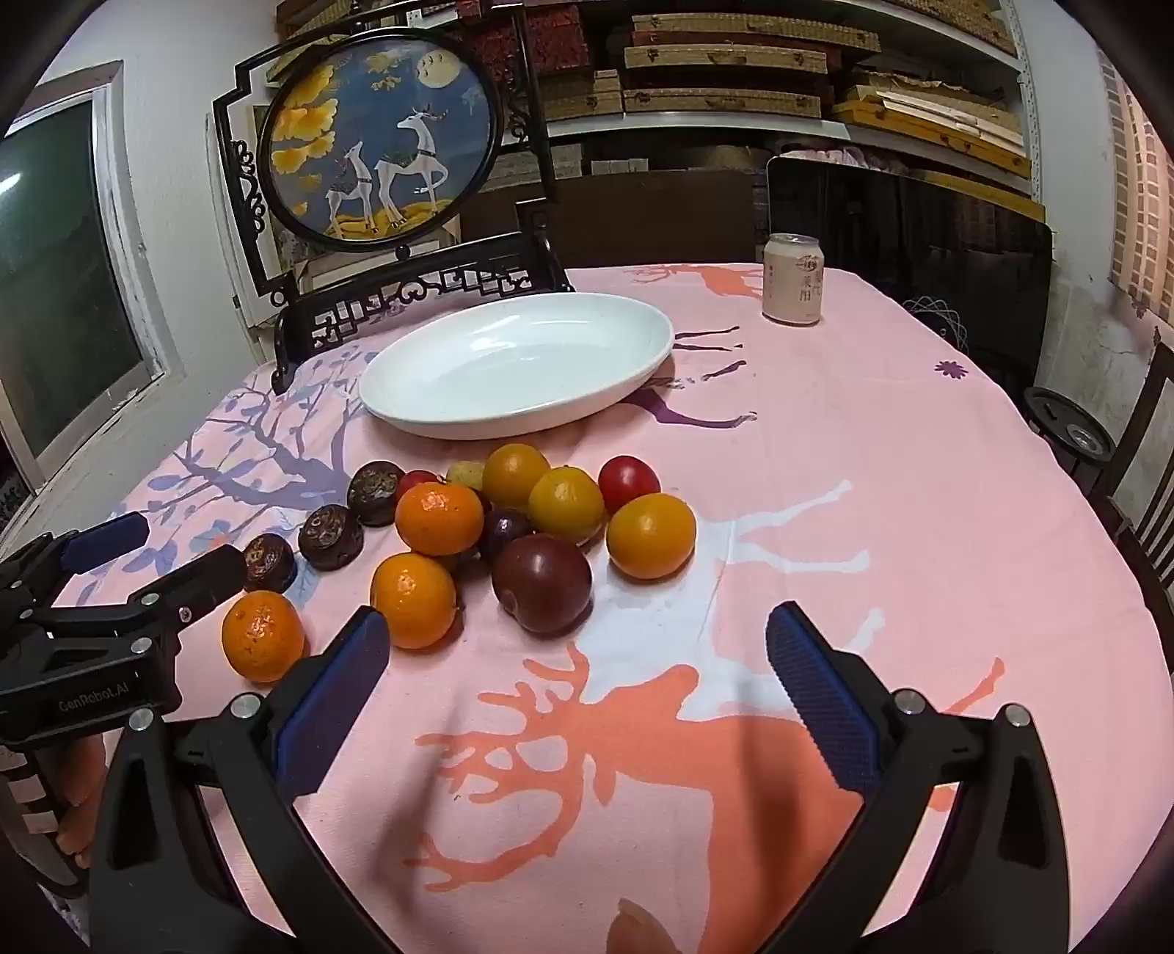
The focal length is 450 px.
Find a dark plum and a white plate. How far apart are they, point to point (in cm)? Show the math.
Dark plum: at (541, 581), depth ≈ 16.7 cm
White plate: at (512, 366), depth ≈ 38.2 cm
Gap in the image plane ≈ 14.3 cm
Depth gap = 38.2 - 16.7 = 21.5 cm
Straight-line distance = √(gap in the image plane² + depth gap²) = √(14.3² + 21.5²) = 25.8 cm
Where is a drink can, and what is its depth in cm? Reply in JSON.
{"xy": [792, 280], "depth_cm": 38.1}
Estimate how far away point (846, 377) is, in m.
0.31
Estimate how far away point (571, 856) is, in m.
0.10
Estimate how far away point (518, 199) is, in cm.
108.3
